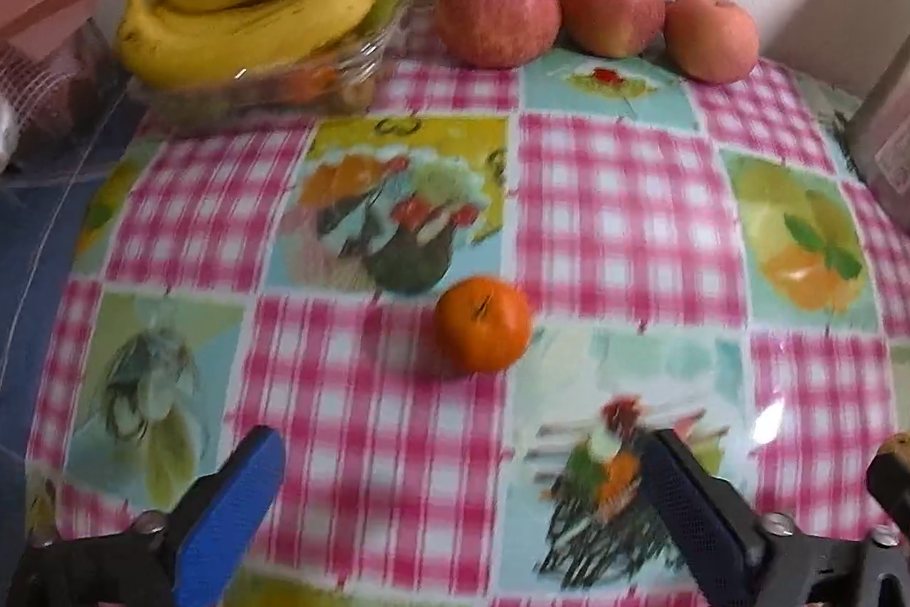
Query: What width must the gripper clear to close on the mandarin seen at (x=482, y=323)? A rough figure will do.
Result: To fit around the mandarin seen at (x=482, y=323), the fingers should spread 38 millimeters.
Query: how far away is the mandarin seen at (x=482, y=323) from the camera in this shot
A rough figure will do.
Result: The mandarin seen at (x=482, y=323) is at a depth of 161 millimeters.
